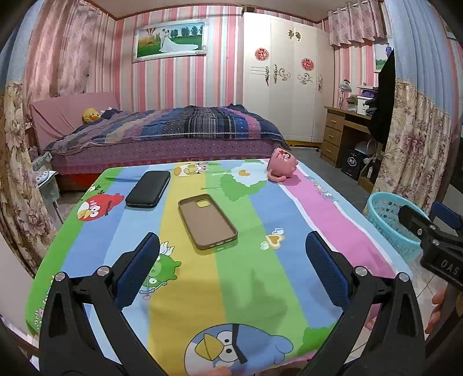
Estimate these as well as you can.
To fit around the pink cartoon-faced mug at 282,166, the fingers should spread 3 inches.
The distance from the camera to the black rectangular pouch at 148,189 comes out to 16 inches.
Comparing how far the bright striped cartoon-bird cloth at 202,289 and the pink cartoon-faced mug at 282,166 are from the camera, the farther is the pink cartoon-faced mug.
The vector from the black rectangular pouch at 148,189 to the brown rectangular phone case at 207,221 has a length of 7 inches.
